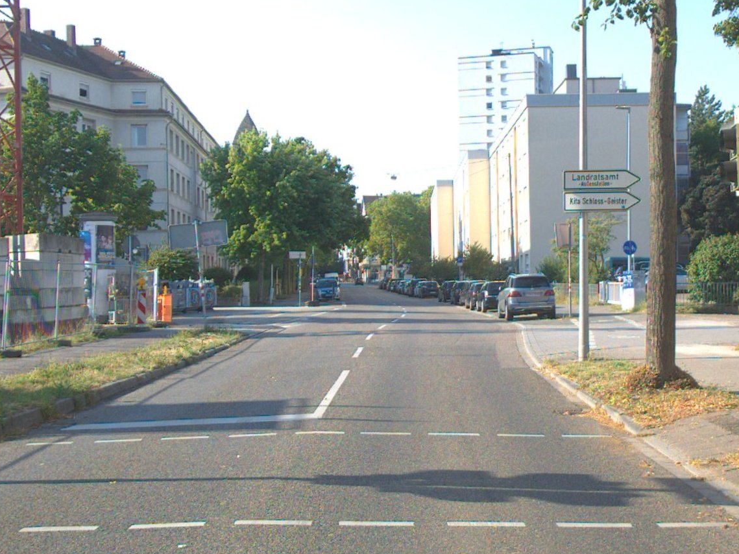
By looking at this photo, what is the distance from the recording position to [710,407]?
11.4 metres

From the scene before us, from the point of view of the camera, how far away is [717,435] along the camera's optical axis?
9.86 metres

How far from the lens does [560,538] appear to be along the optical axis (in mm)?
6328

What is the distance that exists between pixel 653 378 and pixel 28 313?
72.7ft

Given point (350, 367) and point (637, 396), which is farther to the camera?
point (350, 367)

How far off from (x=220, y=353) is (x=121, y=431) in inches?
491

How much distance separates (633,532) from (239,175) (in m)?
61.9

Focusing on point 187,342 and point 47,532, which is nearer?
point 47,532

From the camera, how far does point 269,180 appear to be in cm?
6858

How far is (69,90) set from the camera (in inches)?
3008

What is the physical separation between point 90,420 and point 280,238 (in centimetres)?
5429

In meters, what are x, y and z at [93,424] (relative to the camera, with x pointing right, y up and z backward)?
(-3.21, -1.64, -12.41)

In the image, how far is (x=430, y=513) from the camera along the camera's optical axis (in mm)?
7059

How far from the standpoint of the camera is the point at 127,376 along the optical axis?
57.0 feet

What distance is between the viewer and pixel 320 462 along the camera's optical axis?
903 cm

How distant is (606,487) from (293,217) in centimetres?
6136

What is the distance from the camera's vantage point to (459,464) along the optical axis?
896 centimetres

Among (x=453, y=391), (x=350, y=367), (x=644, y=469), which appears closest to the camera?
(x=644, y=469)

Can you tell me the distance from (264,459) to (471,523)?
2945 millimetres

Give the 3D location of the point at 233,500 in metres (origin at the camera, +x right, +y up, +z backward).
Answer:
(-0.97, -1.52, -7.53)

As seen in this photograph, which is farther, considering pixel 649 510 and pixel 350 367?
pixel 350 367

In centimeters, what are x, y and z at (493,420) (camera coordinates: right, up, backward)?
(141, -156, -1182)

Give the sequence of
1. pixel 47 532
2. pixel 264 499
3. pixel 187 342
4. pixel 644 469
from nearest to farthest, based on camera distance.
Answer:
pixel 47 532 → pixel 264 499 → pixel 644 469 → pixel 187 342
